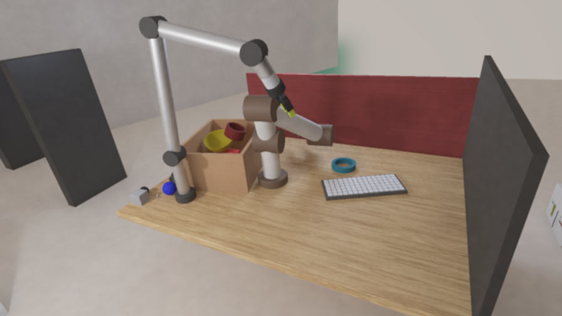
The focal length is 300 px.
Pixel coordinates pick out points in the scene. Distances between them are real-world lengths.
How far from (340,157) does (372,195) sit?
11.49 inches

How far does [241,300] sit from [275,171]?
0.71 m

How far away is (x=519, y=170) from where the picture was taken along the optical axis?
1.653 ft

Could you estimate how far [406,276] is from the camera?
2.577 ft

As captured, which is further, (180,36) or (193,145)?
(193,145)

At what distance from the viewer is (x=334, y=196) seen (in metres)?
1.11

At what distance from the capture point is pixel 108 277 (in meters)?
1.66

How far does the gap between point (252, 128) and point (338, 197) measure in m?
0.60

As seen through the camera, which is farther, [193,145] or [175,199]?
[193,145]

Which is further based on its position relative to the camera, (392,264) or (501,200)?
(392,264)

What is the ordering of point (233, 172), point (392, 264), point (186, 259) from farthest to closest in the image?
point (186, 259), point (233, 172), point (392, 264)

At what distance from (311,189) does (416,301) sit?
554mm

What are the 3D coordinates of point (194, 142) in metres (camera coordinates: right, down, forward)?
(-0.387, -0.069, 1.339)

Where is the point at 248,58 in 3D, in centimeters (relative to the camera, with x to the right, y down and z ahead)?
(-8.3, -25.5, 77.0)

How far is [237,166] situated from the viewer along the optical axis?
1149 mm

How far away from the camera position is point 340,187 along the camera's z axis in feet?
3.80

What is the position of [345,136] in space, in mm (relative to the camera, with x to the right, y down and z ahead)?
(371, -120, 1717)

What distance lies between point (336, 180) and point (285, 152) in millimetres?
384

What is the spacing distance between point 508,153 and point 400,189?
543 millimetres

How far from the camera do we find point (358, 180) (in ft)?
3.89

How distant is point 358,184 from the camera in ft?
3.81

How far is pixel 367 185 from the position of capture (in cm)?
115.0

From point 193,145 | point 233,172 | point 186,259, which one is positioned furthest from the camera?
point 186,259
